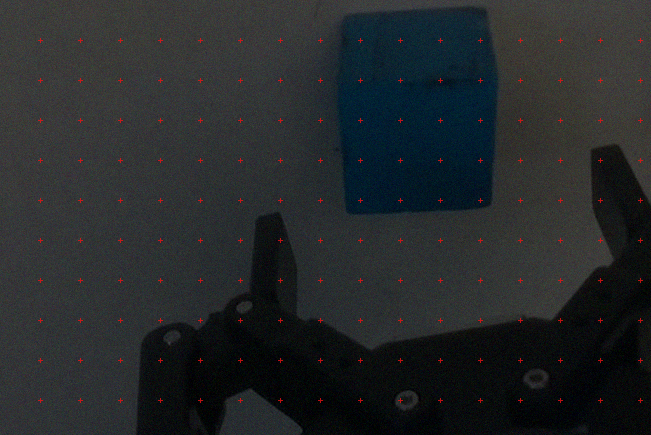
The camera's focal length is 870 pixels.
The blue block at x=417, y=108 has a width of 4.9 cm.
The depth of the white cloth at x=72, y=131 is 34.2 cm.
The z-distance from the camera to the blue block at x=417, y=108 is 27.0 cm.
